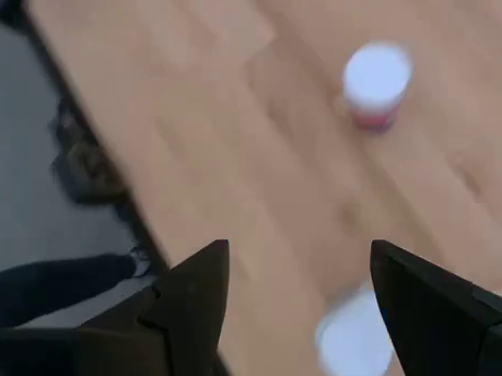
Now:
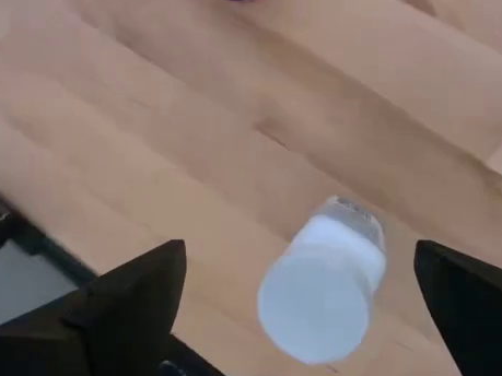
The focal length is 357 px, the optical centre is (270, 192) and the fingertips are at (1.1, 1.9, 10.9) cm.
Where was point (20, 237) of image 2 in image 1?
[120, 206]
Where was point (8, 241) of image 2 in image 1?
[110, 205]
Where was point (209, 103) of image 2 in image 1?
[310, 181]
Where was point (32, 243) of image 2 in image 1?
[126, 213]
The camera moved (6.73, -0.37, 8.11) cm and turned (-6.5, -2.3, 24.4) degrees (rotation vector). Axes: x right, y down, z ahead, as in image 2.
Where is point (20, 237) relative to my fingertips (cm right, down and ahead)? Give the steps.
Match in image 1: (120, 206)
Lens distortion: small
With the camera's turn undone = (120, 206) rotated by (6.5, 2.3, -24.4) degrees = (148, 223)
Parallax in x = 148 - 20 = 128 px
Pixels from centre = 148 - 270 = -122 px
Depth = (focal length × move right - pixels from centre × move ahead) / parallax = (357 × 6.73 - (-122) × 8.11) / 128 = (2402.61 - (-989.42)) / 128 = 3392.03 / 128 = 26.5 cm
Right of the camera ≈ -18.8 cm
Down from the camera ≈ 3.4 cm
Offset = (right, down, depth) - fingertips = (-18.8, 3.4, 26.5) - (1.1, 1.9, 10.9) = (-19.9, 1.5, 15.6) cm
Between the fingers? no
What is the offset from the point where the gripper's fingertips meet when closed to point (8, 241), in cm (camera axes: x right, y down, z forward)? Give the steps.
Match in image 1: (110, 205)
Lens distortion: small
With the camera's turn undone = (110, 205) rotated by (6.5, 2.3, -24.4) degrees = (138, 226)
Parallax in x = 138 - 8 = 130 px
Pixels from centre = 138 - 270 = -132 px
Depth = (focal length × move right - pixels from centre × move ahead) / parallax = (357 × 6.73 - (-132) × 8.11) / 130 = (2402.61 - (-1070.52)) / 130 = 3473.13 / 130 = 26.7 cm
Right of the camera ≈ -19.9 cm
Down from the camera ≈ 3.7 cm
Offset = (right, down, depth) - fingertips = (-19.9, 3.7, 26.7) - (1.1, 1.9, 10.9) = (-21.0, 1.8, 15.8) cm
Between the fingers? no
